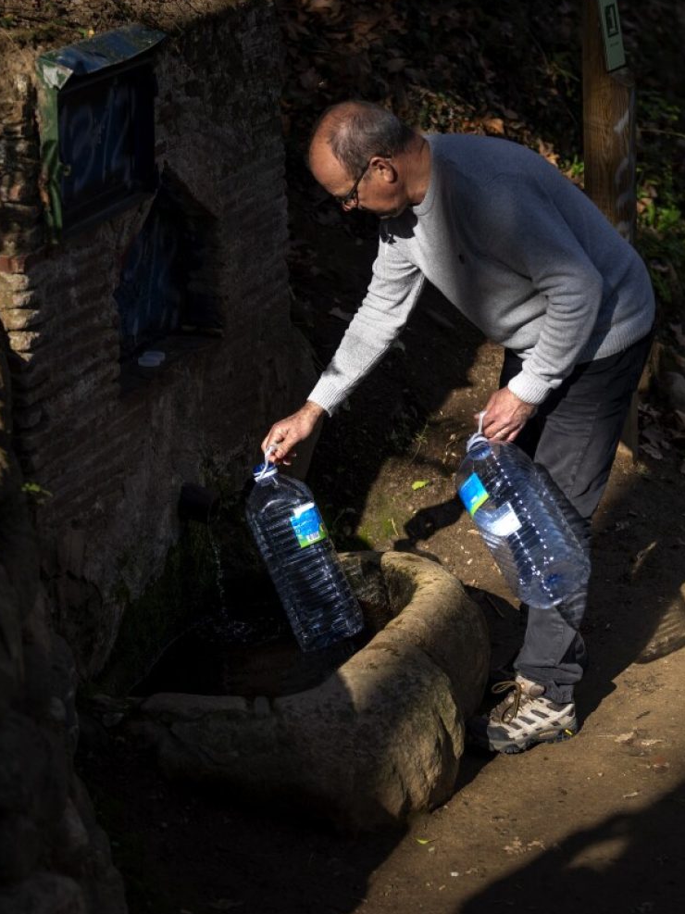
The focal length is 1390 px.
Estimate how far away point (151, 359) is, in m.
5.82
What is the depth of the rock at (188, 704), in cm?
462.1
